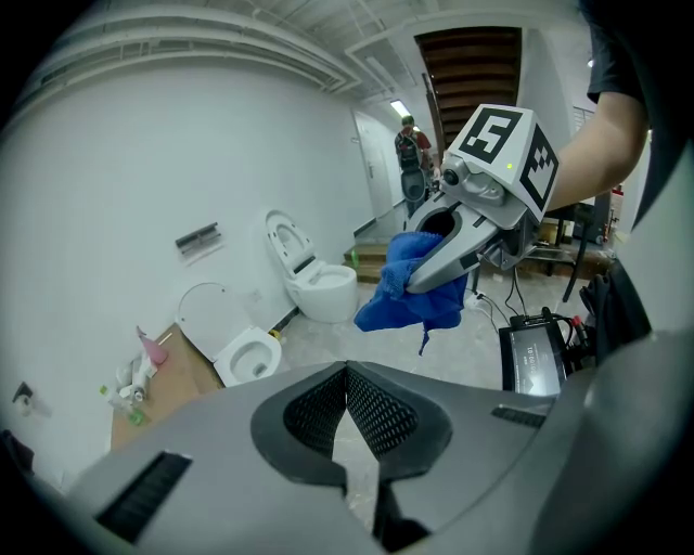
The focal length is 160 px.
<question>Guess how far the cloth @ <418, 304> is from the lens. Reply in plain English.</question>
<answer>From the lens, the cloth @ <418, 304> is about 16.3 centimetres away.</answer>
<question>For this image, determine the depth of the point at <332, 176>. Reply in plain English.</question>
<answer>The distance from the camera to the point at <332, 176> is 196.9 centimetres.</answer>
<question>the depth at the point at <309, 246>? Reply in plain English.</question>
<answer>The point at <309, 246> lies at roughly 147.3 centimetres from the camera.</answer>
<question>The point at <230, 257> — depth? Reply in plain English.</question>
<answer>The camera is separated from the point at <230, 257> by 108.9 centimetres.</answer>
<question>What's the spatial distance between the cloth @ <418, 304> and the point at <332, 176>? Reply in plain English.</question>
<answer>The straight-line distance between the cloth @ <418, 304> and the point at <332, 176> is 229.8 centimetres.</answer>
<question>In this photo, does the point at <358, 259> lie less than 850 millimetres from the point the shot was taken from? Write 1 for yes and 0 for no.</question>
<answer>0</answer>
